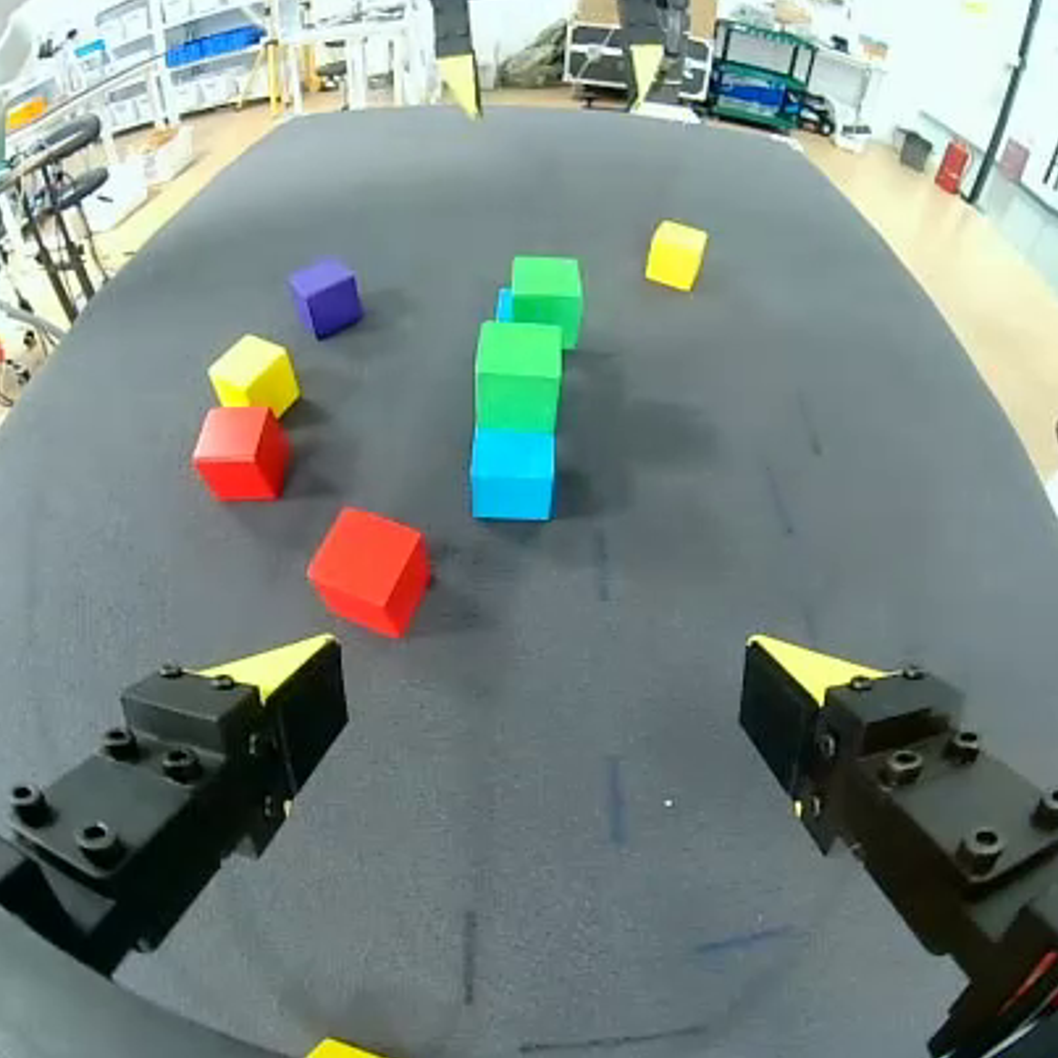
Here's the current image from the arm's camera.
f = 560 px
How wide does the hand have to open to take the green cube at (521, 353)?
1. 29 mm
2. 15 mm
1
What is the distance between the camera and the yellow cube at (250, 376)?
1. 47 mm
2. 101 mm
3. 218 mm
3
